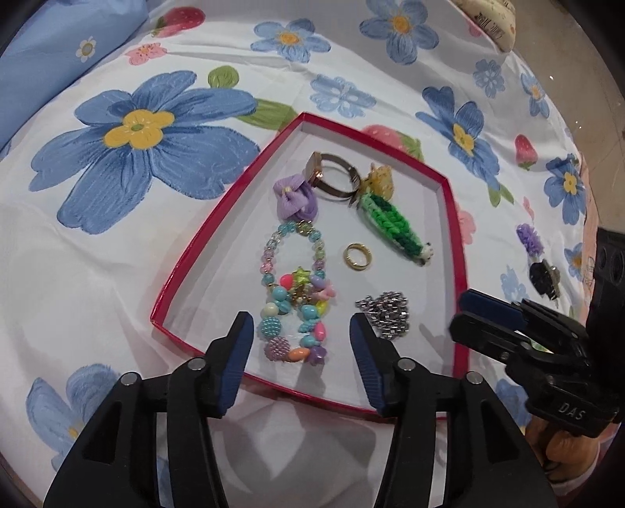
**Question:** The watch seen at column 332, row 176 is how far from the red tray seen at column 222, row 205? Measure in cm.
**Answer:** 12.9 cm or so.

**Question:** Can you see whether pixel column 344, row 317 or pixel column 257, row 384 is farther from the camera?
**Answer:** Pixel column 344, row 317 lies farther out.

**Question:** Is the watch seen at column 332, row 176 nearer the camera than the floral bedsheet seen at column 117, row 250, or is it the reverse?
**Answer:** The floral bedsheet sits closer.

**Question:** depth of the red tray seen at column 222, row 205
Measure in cm.
**Answer:** Around 16.1 cm.

**Question:** Based on this photo, what's the distance between the floral bedsheet seen at column 117, row 250 and the yellow clip seen at column 379, row 178? Measure in cm.
**Answer:** Roughly 24.1 cm in a straight line.

**Question:** What's the 3D distance pixel column 344, row 317 to pixel column 257, row 384? Measure in cm.
**Answer:** Estimated: 7.7 cm.

**Question:** Order pixel column 130, row 260 and the yellow clip seen at column 379, row 178 by distance to the camera: which is closest?
**Answer:** That's pixel column 130, row 260.

